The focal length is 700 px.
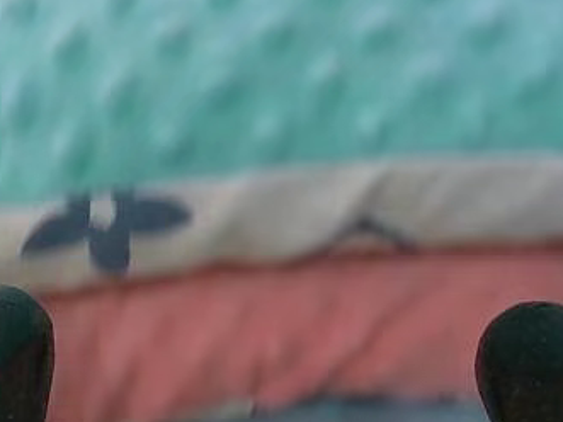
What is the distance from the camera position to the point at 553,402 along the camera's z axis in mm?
84

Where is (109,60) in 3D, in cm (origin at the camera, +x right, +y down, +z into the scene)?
(-4.2, -3.6, 17.0)

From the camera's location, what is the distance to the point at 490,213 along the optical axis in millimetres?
192

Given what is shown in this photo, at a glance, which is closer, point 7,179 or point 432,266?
point 7,179

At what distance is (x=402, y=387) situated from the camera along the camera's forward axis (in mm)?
226

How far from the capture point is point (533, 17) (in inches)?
6.91

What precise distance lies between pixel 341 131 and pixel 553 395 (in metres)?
0.102

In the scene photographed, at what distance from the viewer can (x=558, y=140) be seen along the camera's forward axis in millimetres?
179

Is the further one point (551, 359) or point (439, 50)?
point (439, 50)

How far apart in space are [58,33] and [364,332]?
0.120 meters

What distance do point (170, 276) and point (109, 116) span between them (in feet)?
0.165

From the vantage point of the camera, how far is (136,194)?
0.177 metres

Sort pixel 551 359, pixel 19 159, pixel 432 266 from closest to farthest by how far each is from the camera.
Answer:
pixel 551 359 → pixel 19 159 → pixel 432 266

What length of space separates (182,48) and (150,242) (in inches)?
2.03

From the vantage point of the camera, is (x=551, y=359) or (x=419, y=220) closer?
(x=551, y=359)

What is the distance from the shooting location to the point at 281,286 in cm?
20.1

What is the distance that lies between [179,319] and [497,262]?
0.304 ft

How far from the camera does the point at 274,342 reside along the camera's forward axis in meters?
0.211

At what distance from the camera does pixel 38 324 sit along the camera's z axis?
94 mm

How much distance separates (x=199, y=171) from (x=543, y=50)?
87 mm

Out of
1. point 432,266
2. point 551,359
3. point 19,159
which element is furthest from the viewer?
point 432,266

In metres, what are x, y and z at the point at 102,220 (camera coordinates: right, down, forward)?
(-0.047, 0.002, 0.181)

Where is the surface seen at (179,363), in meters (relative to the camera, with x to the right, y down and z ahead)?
(-0.032, 0.047, 0.211)
